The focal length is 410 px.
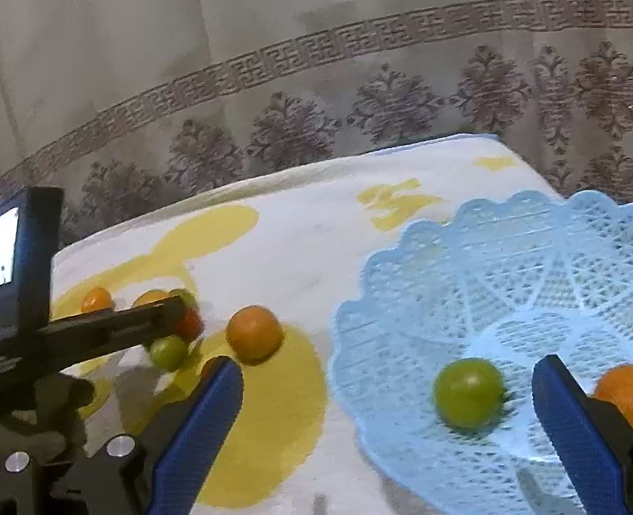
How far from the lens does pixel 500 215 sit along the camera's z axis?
246 millimetres

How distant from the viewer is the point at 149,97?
0.566 m

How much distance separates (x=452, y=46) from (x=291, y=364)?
0.490 metres

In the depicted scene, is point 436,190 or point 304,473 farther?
point 436,190

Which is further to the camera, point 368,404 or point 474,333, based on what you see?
point 474,333

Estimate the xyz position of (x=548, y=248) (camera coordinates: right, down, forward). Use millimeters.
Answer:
(150, -6, 235)

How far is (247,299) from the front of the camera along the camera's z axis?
0.355 metres

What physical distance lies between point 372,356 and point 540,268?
0.429ft

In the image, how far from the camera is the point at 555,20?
15.16 inches

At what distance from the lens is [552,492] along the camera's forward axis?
12.7 centimetres

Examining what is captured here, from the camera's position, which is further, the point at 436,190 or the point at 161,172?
the point at 161,172

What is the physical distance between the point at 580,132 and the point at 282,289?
1.566ft

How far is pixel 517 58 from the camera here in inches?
19.65

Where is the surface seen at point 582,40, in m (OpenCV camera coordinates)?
(0.358, -0.307, 0.419)

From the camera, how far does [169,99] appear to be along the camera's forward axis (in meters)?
0.576

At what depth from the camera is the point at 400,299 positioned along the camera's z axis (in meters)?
0.229

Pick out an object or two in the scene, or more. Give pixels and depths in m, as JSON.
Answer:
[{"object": "green fruit", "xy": [468, 392], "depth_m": 0.171}, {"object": "orange", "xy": [631, 396], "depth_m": 0.126}, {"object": "small red fruit", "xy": [188, 324], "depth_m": 0.324}]

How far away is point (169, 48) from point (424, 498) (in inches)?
24.67
